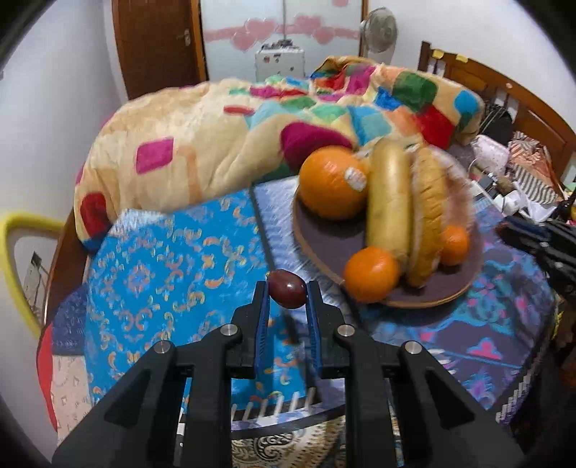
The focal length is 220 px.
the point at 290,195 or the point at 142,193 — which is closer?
the point at 290,195

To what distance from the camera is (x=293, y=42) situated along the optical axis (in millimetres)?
1379

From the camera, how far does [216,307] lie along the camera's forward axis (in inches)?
6.05

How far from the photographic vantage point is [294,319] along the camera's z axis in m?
0.15

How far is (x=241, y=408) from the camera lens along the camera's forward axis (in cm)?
10.4

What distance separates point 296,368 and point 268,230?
0.405 feet

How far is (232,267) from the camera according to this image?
17.9 cm

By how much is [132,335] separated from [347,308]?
0.17 meters

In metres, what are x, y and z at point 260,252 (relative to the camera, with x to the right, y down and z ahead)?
(-0.024, 0.018, 0.189)

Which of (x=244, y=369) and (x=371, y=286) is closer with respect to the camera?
(x=244, y=369)

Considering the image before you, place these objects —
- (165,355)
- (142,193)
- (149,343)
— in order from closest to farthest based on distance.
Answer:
1. (165,355)
2. (149,343)
3. (142,193)

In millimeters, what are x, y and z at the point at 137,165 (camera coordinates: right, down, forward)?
(-317, -140, 370)

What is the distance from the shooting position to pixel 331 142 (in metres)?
0.39

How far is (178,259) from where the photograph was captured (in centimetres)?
18.2

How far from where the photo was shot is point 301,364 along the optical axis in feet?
0.41

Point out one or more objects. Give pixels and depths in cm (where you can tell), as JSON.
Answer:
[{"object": "wooden headboard", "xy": [504, 97]}, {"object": "yellow fruit", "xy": [389, 201], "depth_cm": 14.3}, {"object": "small dark red fruit", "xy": [287, 293], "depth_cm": 11.5}, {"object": "round brown plate", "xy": [324, 239], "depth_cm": 18.3}]

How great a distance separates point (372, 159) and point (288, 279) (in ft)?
0.41

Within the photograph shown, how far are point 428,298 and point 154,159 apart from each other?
1.588 ft
